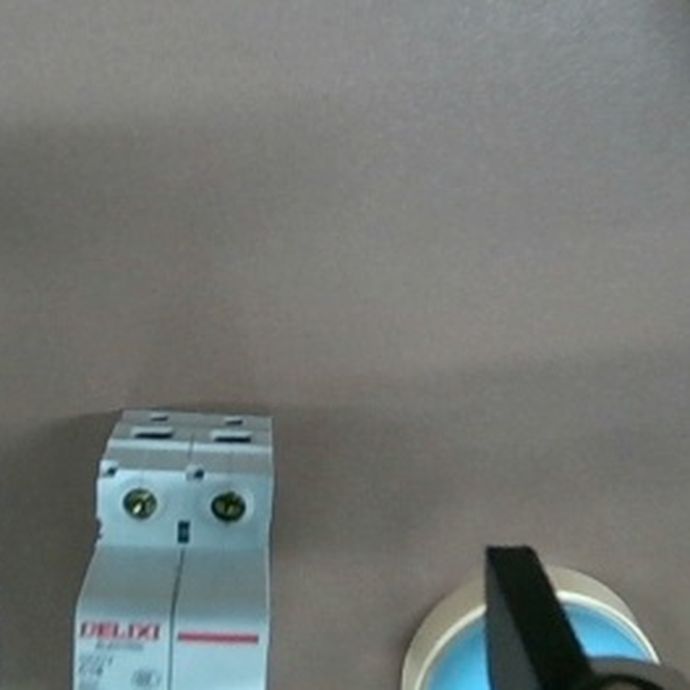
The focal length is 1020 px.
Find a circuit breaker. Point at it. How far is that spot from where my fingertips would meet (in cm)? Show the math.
Where the fingertips would meet: pixel (237, 581), depth ≈ 16.4 cm
Circuit breaker: pixel (176, 623), depth ≈ 18.3 cm
Forward = object depth − fingertip depth = 18.3 − 16.4 = 1.9 cm
Right of the fingertips ≈ -1.2 cm
Down from the fingertips ≈ 1.5 cm
Straight-line distance = √(forward² + right² + down²) = √(1.9² + (-1.2)² + 1.5²) = 2.7 cm
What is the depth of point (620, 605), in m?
0.249
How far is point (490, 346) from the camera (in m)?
0.243
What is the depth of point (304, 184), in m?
0.235
